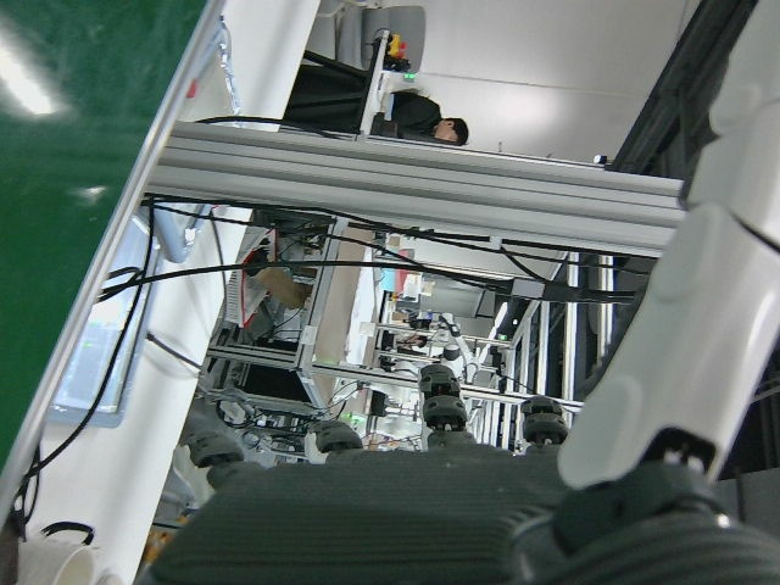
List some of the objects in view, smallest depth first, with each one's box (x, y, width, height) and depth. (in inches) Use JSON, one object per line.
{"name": "green board", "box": [0, 0, 205, 464], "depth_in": 10.1}
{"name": "aluminum profile frame", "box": [149, 123, 536, 134], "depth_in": 17.9}
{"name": "white cup", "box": [18, 523, 78, 62], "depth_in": 23.3}

